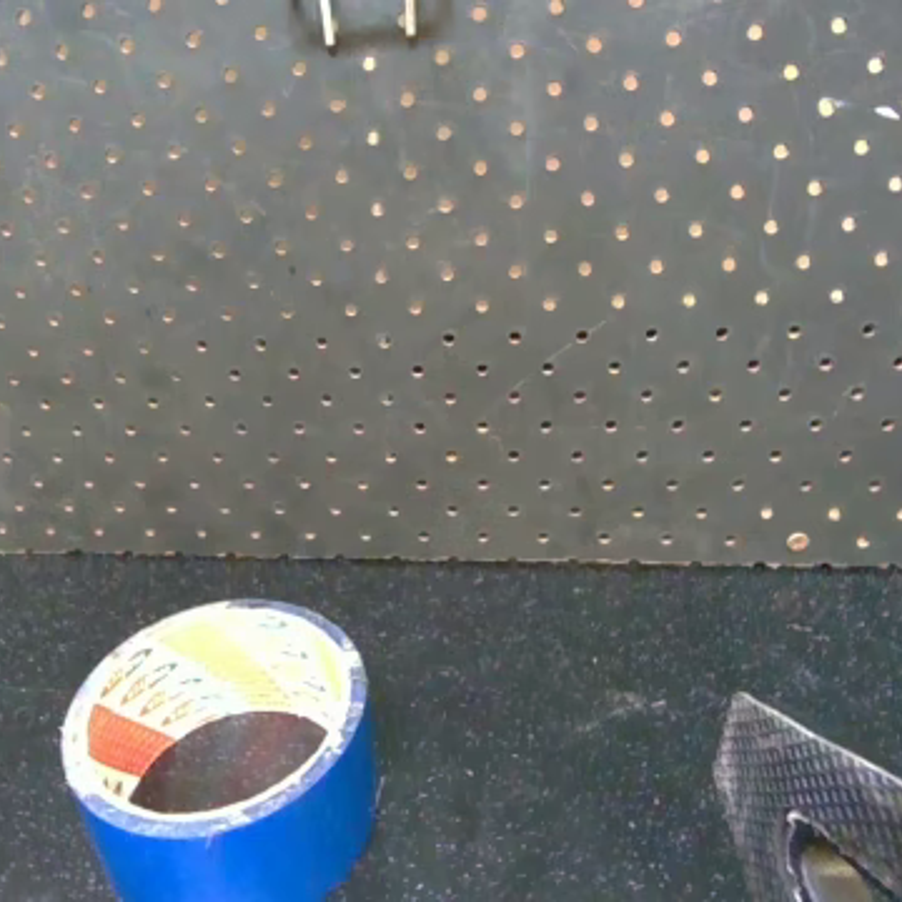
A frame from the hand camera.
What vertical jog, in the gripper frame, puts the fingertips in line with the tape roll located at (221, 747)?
15.0 cm down
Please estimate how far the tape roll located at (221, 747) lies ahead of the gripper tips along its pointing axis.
13.0 cm
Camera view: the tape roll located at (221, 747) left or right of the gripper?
left
